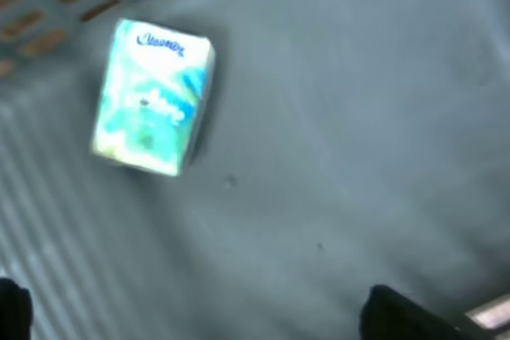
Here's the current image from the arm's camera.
In which lateral direction, left or right, does the teal packet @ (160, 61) sit relative to the gripper? left
How much further along its pointing direction must the tool tip go to reach the level of the teal packet (inches)? A rough figure will do. 6
To point my fingers straight at the teal packet, up or down in my image? up
